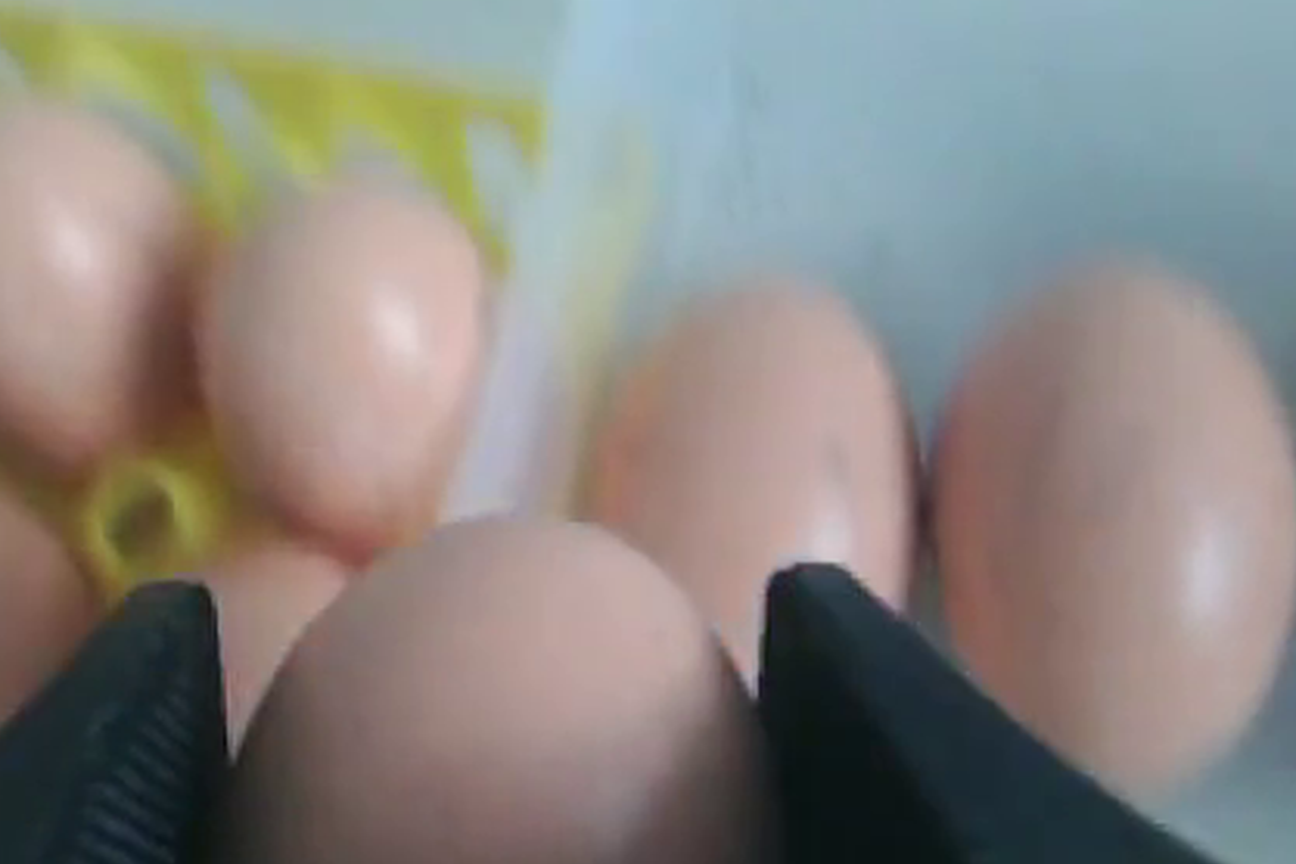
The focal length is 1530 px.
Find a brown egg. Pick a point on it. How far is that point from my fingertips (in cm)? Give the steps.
Where the fingertips would meet: pixel (488, 694), depth ≈ 12.0 cm
Brown egg: pixel (495, 828), depth ≈ 8.9 cm
Forward = object depth - fingertip depth = 8.9 - 12.0 = -3.1 cm
Right of the fingertips ≈ 0.0 cm
Down from the fingertips ≈ -0.1 cm
Straight-line distance = sqrt(forward^2 + right^2 + down^2) = sqrt((-3.1)^2 + 0.0^2 + (-0.1)^2) = 3.1 cm
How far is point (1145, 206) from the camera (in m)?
0.229
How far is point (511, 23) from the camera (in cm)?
26.4
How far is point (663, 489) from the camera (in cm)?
18.3
